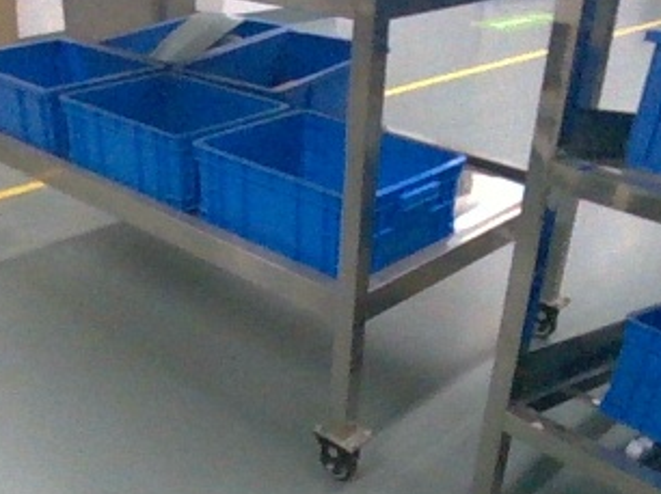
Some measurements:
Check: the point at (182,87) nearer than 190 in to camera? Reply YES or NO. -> YES.
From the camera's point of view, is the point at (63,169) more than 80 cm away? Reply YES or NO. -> YES.
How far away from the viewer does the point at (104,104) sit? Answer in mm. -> 2076 mm.
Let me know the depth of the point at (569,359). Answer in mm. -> 1566 mm.
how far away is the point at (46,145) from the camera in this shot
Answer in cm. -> 206.6 cm.
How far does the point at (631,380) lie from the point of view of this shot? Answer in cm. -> 135.3 cm.
